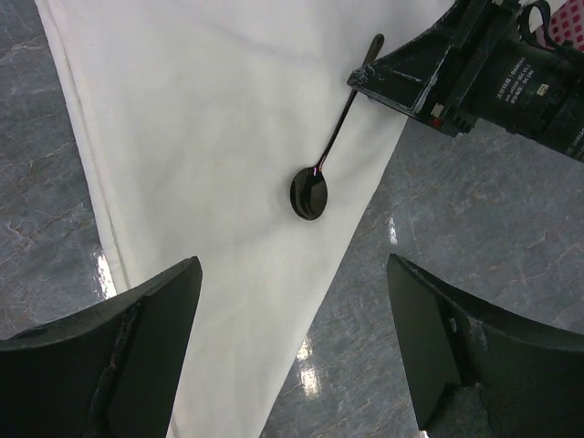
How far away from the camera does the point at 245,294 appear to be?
1.032ft

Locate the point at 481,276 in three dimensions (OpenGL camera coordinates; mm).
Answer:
(215, -66, -414)

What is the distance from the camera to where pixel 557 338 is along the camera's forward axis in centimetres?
6.6

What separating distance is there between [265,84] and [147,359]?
10.89 inches

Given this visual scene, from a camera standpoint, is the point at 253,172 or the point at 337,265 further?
the point at 337,265

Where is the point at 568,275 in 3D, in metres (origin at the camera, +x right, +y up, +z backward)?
(0.358, -0.072, -0.468)

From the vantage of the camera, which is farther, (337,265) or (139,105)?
(337,265)

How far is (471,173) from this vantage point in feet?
1.339

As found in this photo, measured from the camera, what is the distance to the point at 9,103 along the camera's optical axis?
25.5cm

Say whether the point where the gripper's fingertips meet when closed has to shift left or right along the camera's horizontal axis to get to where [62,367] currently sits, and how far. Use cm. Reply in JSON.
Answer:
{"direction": "left", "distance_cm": 3.9}

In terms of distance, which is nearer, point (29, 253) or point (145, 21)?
point (29, 253)

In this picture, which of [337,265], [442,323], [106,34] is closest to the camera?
[442,323]

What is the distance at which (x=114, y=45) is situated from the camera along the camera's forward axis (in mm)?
278

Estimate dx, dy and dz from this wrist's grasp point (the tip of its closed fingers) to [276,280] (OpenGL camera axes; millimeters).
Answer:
(-17, -36, -175)

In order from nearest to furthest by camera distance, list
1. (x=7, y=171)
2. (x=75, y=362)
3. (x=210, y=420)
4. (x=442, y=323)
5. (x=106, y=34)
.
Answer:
(x=75, y=362), (x=442, y=323), (x=7, y=171), (x=106, y=34), (x=210, y=420)

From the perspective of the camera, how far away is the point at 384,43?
0.367 meters

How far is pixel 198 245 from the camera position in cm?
30.0

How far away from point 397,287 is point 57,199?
0.257m

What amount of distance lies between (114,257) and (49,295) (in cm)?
5.1

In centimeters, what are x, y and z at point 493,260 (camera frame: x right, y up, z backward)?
(23.2, -4.8, -42.0)

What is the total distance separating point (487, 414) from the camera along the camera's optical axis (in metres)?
0.073

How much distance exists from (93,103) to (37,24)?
65 mm

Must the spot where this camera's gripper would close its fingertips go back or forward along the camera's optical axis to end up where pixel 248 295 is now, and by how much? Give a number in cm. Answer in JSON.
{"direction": "forward", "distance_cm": 16.6}

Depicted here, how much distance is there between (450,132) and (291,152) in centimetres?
13.8

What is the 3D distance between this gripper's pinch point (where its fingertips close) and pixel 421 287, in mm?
57

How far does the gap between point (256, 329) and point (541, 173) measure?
40.3 centimetres

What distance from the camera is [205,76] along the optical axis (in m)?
0.303
